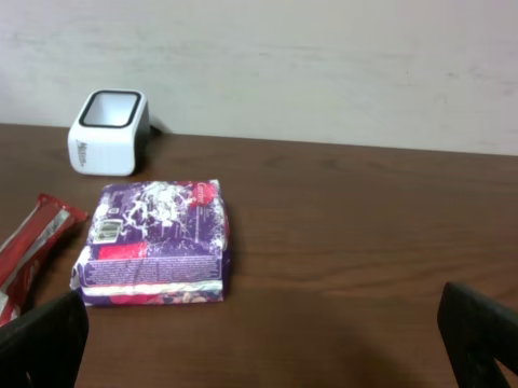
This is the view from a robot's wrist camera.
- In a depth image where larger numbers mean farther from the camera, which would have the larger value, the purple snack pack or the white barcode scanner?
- the white barcode scanner
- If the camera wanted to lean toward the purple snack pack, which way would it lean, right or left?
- left
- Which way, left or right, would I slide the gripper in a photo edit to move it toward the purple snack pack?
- left
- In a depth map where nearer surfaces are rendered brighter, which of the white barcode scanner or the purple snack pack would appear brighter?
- the purple snack pack
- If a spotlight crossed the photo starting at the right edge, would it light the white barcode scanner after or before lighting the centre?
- after
